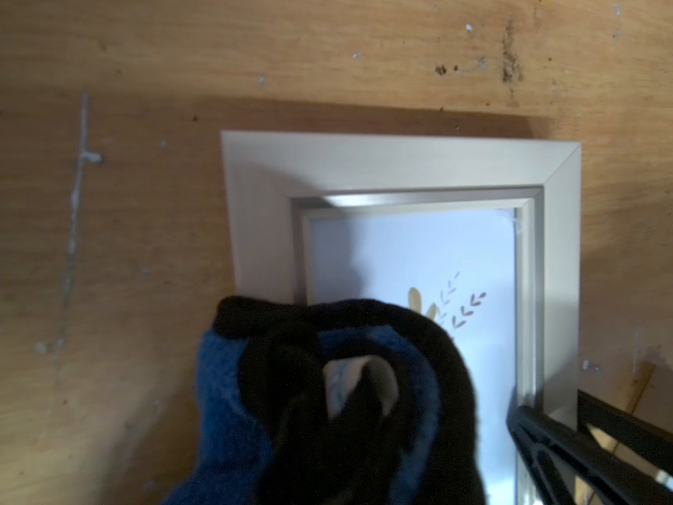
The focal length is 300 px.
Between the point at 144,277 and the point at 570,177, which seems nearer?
the point at 144,277

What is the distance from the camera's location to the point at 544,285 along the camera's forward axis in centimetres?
12.9

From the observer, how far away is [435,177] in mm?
108

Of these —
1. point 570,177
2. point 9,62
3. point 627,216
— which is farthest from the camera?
point 627,216

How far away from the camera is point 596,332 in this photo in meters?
0.162

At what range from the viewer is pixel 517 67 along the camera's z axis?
132 mm

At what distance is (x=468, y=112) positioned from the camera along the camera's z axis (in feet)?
0.415

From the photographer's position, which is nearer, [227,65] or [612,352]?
[227,65]

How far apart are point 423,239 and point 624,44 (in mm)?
150

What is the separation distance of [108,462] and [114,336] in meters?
0.040

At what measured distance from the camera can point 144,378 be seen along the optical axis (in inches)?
3.93

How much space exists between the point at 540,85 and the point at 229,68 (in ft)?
0.447

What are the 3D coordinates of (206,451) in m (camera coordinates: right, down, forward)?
(-0.030, 0.042, 0.067)

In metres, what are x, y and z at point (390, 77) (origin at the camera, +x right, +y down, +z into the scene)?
(0.021, -0.064, 0.115)

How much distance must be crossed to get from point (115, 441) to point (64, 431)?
1.5 cm

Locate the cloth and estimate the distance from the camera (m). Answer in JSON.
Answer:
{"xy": [228, 425], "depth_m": 0.068}

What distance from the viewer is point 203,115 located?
9.8 cm

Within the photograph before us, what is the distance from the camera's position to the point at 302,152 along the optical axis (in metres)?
0.091
